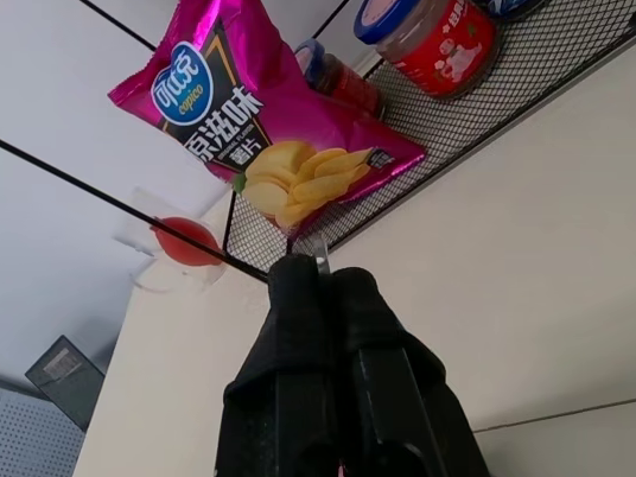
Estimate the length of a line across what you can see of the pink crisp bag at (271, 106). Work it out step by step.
True size ≈ 18.6 cm
Endpoints: (169, 29), (378, 187)
Apparent size = √((378 - 169)² + (187 - 29)²) = 262 px
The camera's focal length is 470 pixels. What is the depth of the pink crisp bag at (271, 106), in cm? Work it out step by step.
Depth = focal length · true size / apparent size = 470 · 18.6 / 262 = 33.4 cm
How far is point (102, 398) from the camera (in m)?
0.756
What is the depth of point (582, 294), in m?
0.201
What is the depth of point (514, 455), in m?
0.195
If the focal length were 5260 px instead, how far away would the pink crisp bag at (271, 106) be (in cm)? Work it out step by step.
Depth = focal length · true size / apparent size = 5260 · 18.6 / 262 = 373.4 cm
